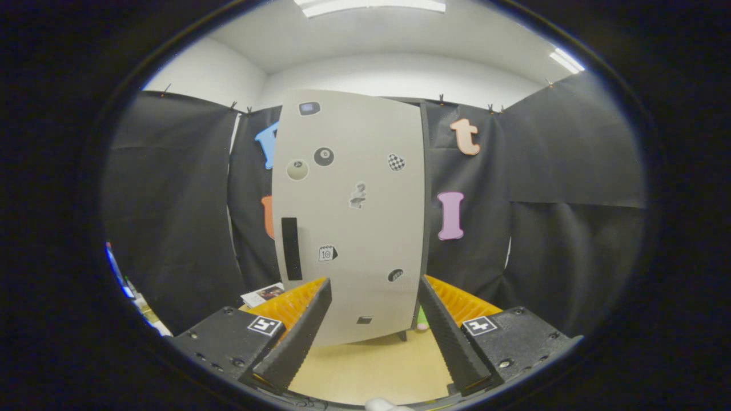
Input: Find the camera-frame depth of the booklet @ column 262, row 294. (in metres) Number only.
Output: 0.632
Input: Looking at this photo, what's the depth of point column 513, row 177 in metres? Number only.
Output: 0.862
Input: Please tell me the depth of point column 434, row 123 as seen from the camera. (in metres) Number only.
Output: 0.963
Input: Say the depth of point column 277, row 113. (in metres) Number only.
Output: 0.906
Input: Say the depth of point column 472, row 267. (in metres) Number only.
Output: 0.937
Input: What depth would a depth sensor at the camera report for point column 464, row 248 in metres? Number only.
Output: 0.944
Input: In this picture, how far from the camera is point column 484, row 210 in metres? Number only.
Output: 0.929
